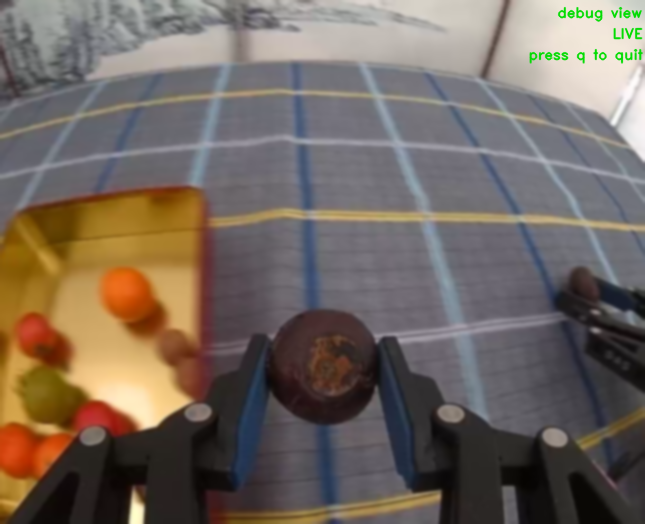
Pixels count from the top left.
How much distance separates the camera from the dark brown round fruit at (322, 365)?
9.9 cm
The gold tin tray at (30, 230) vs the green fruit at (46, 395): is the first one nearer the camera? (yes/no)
no
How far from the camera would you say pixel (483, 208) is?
31.9 cm
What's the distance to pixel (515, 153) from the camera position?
38.6 cm
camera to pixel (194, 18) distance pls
49.0 cm
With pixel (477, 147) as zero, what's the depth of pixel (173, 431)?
-31.7 cm
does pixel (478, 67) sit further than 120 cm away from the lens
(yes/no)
no
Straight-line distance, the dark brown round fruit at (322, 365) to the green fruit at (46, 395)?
18.4 cm
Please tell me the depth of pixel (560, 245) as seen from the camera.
30.1 cm
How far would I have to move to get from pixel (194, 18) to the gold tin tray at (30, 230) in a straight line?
48.1 cm
